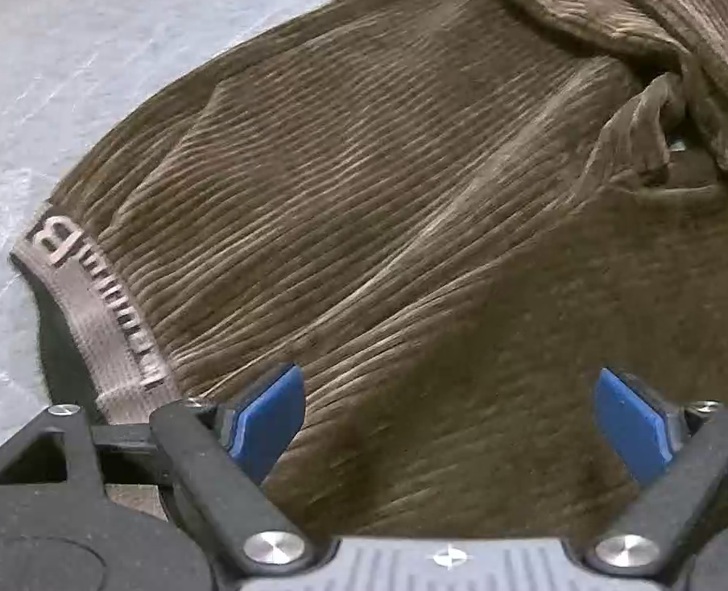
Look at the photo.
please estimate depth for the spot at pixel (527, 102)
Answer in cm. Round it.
31
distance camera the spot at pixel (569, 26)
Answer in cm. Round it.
31
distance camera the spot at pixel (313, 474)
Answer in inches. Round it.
9
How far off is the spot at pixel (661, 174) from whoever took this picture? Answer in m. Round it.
0.26
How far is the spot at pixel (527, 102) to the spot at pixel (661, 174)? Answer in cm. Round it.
9
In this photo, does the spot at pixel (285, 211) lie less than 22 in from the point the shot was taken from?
Yep
